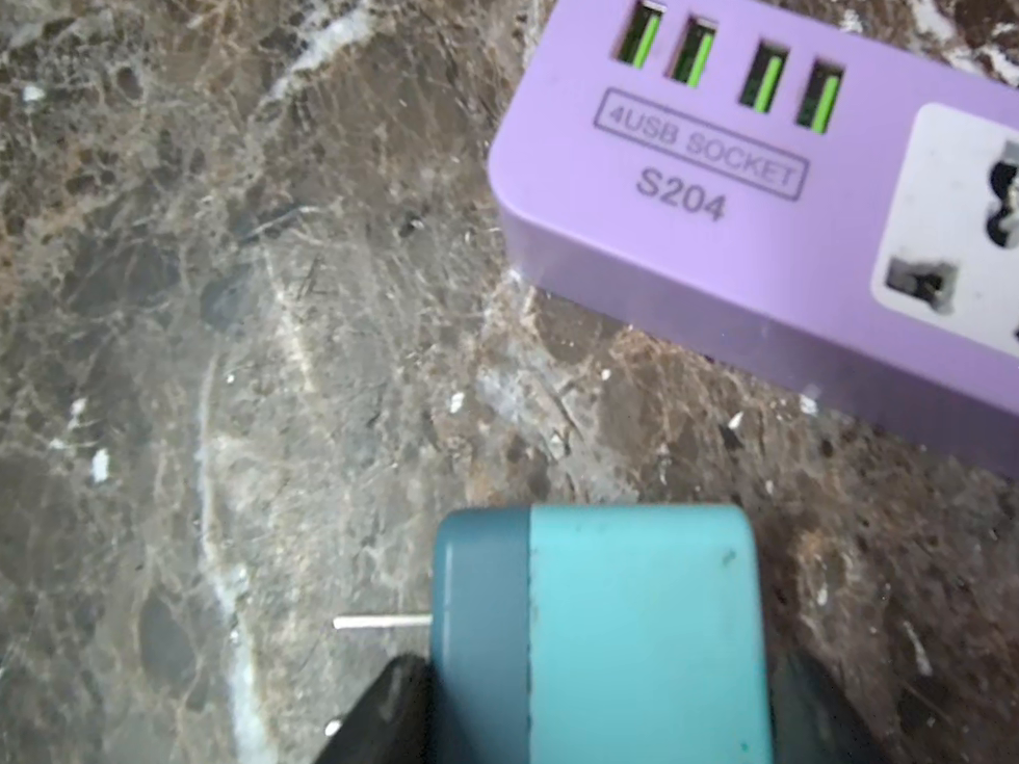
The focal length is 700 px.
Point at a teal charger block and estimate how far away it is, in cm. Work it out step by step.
Position in the image: (599, 714)
Endpoints: (436, 688), (766, 685)
Apparent size = √((766 - 436)² + (688 - 685)²) = 330 px
Physical size ≈ 4.1 cm
Distance from the camera = focal length × physical size / apparent size = 700 × 4.1 / 330 = 8.7 cm
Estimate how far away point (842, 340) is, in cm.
10.0
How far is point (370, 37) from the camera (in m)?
0.151
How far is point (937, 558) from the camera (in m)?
0.119
